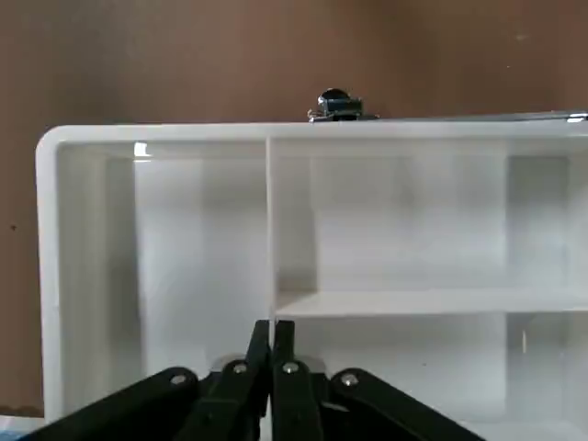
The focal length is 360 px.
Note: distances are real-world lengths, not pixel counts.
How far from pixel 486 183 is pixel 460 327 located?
0.069 meters

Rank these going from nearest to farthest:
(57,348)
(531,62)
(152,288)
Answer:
1. (57,348)
2. (152,288)
3. (531,62)

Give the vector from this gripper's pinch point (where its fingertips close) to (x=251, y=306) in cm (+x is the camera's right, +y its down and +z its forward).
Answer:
(-1.3, -1.3, 1.1)

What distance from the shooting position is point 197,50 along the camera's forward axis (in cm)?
28.4

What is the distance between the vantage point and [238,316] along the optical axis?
0.167 metres

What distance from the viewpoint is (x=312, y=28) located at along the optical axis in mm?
286

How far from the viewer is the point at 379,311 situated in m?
0.159

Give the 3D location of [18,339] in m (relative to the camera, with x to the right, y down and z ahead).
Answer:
(-0.214, 0.088, 0.273)

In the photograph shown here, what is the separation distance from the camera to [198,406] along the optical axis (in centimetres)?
8.4

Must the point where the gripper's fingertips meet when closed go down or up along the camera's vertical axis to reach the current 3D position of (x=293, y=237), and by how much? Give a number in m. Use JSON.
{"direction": "up", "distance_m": 0.045}

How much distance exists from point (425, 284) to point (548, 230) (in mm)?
64

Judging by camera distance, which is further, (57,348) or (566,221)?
(566,221)

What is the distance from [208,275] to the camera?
0.546 feet

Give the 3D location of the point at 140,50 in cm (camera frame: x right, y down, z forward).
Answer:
(-12.4, -14.1, 28.3)

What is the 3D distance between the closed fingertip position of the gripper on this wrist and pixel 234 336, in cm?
2.4

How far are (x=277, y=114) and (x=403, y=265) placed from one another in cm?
17.1

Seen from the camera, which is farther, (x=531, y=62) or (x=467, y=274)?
(x=531, y=62)

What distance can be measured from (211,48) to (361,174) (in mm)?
194

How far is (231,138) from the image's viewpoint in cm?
13.9

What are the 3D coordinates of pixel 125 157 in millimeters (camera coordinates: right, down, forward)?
(-75, -30, 157)

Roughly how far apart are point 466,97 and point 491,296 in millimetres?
189

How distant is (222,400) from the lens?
0.087m

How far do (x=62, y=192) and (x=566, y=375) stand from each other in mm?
237

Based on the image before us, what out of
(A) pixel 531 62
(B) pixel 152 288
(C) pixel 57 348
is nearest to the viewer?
(C) pixel 57 348

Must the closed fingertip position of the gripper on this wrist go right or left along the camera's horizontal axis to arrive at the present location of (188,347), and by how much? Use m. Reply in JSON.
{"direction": "left", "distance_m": 0.042}

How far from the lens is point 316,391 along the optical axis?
9.8 cm

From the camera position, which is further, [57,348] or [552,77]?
[552,77]
